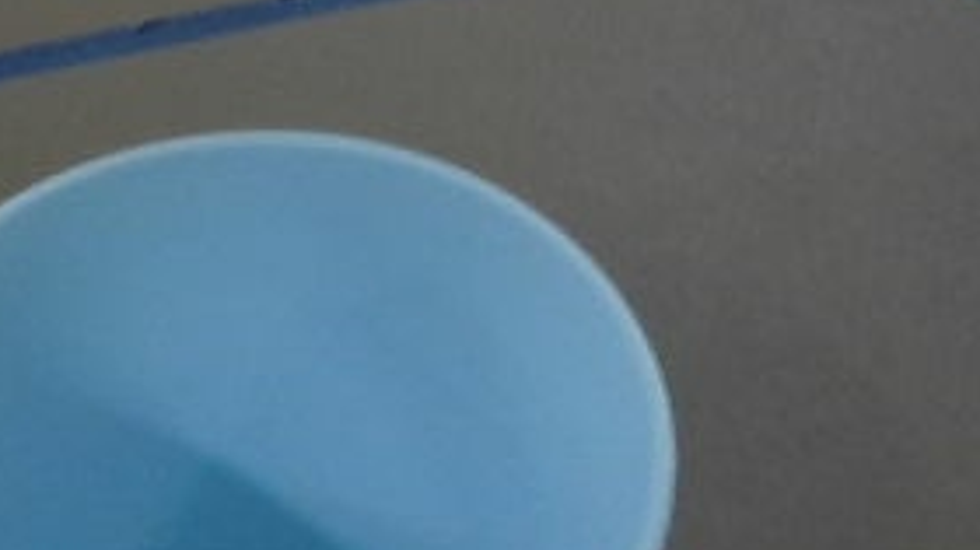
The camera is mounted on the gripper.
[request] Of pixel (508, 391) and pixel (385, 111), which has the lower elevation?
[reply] pixel (385, 111)
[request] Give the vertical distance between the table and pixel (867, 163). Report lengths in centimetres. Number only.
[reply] 0.0
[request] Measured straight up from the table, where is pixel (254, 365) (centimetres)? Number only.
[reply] 5.0
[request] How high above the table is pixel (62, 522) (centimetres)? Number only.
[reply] 3.8
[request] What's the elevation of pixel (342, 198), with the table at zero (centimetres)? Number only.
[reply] 7.6
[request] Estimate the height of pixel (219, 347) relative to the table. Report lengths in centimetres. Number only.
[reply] 5.3
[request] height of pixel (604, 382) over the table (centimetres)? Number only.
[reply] 7.0
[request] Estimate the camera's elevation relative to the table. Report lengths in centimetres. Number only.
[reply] 20.1
